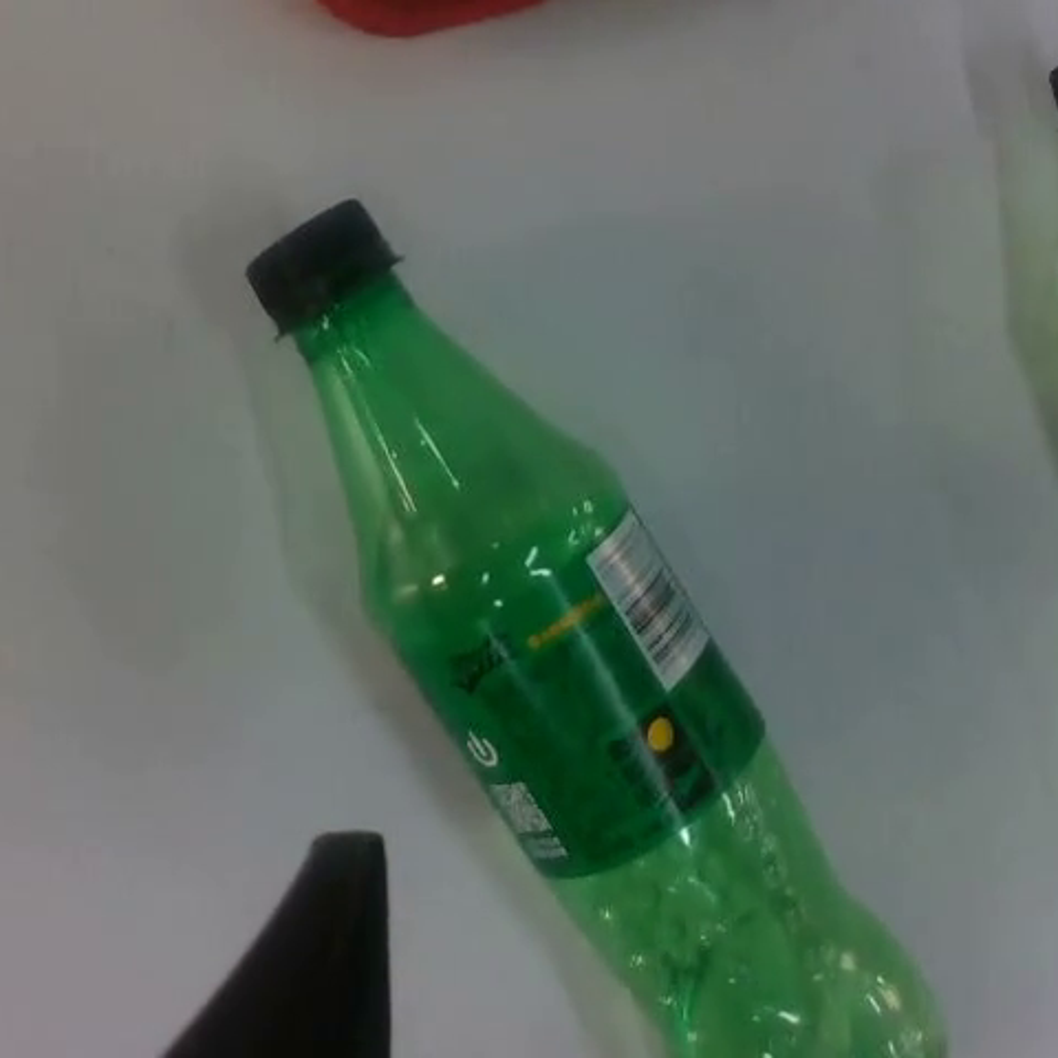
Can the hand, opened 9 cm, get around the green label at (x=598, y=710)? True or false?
True.
